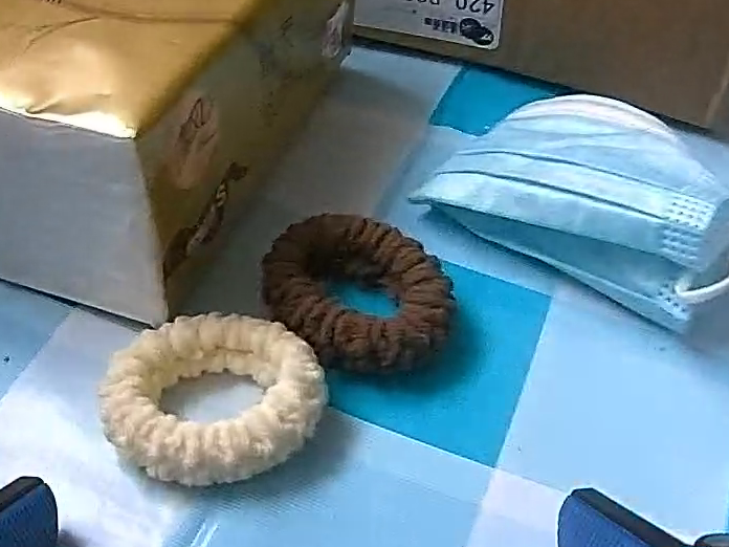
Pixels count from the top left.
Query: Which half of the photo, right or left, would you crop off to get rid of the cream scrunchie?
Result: Left
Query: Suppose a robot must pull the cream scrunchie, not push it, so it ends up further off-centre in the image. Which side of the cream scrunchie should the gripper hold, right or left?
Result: Left
